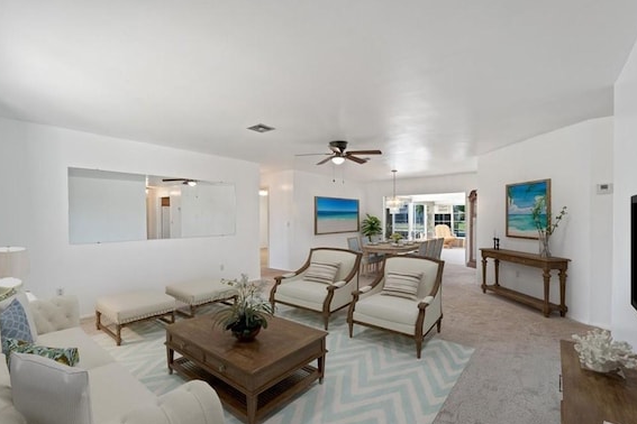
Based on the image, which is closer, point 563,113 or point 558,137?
point 563,113

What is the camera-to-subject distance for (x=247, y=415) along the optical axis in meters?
1.98

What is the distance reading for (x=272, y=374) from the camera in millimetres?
2121

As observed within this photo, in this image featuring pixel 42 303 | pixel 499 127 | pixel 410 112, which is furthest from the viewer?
pixel 499 127

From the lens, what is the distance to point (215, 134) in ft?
14.0

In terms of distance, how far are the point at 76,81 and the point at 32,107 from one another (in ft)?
3.72

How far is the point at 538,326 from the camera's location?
3.81 meters

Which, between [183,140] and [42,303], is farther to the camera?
[183,140]

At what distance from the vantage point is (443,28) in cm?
194

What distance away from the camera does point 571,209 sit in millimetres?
4131

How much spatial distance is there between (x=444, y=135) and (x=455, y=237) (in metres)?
9.25

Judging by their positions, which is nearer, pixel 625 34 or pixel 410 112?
pixel 625 34

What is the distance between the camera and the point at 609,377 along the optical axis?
1726mm

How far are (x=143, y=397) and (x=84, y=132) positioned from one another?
3.88 metres

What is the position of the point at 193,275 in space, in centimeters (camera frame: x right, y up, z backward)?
(-215, -110, -537)

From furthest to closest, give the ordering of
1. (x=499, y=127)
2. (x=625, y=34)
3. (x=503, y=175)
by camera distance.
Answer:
(x=503, y=175) > (x=499, y=127) > (x=625, y=34)

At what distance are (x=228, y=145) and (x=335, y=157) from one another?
170 cm

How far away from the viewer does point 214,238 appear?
569cm

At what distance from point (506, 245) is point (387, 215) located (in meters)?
5.09

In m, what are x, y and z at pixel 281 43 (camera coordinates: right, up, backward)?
(-0.24, 1.11, -2.08)

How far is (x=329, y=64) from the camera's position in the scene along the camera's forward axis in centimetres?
237

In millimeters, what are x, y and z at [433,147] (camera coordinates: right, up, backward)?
(1881, 1057, -5172)

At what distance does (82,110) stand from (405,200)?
9.54 m
